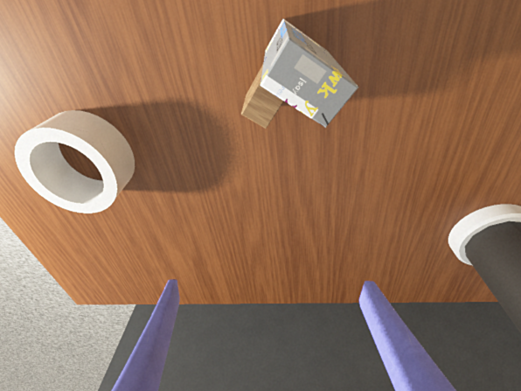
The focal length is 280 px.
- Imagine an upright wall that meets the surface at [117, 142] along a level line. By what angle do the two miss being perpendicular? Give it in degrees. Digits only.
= 90
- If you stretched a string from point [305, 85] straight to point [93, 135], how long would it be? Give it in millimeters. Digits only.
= 223
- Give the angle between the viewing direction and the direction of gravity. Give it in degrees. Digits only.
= 36
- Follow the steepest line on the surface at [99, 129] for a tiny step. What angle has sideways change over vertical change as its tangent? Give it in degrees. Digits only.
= 0
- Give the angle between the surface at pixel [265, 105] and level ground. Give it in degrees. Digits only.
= 0
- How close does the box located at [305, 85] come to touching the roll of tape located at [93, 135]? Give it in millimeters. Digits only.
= 179
